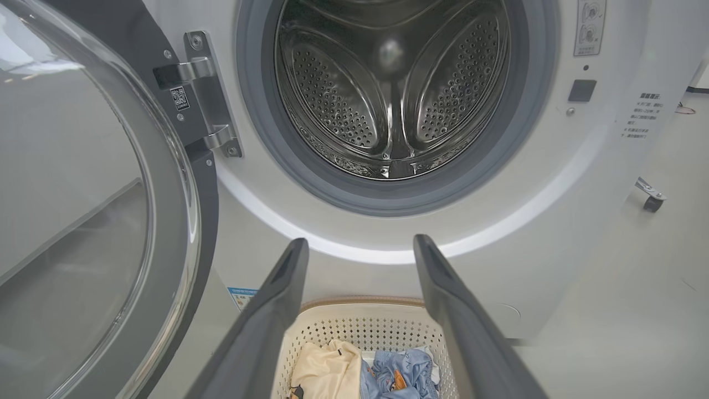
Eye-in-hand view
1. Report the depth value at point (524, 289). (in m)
0.425m from the camera.
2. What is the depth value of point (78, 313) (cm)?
It's about 17.4cm away.
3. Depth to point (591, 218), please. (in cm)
Maybe 34.1cm.
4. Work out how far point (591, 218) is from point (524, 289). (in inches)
Around 5.7in.
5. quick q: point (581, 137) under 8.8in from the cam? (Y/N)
N
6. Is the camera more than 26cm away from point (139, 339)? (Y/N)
N
